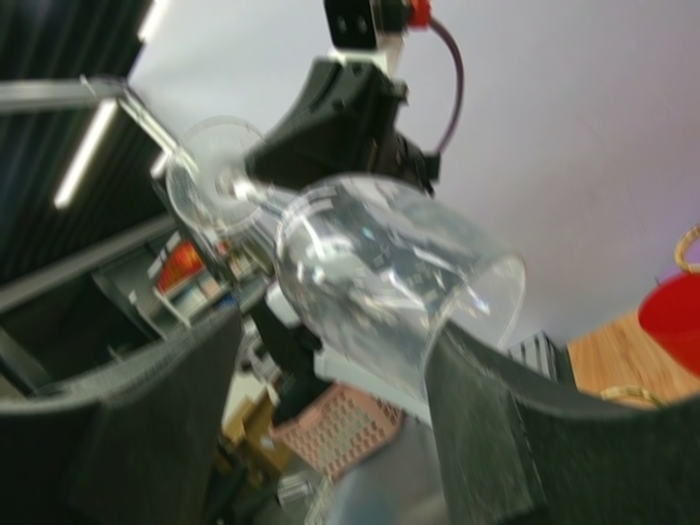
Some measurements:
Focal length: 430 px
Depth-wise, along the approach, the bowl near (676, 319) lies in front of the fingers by 4.9 inches.
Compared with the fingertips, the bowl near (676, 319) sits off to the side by 12.0 inches right.
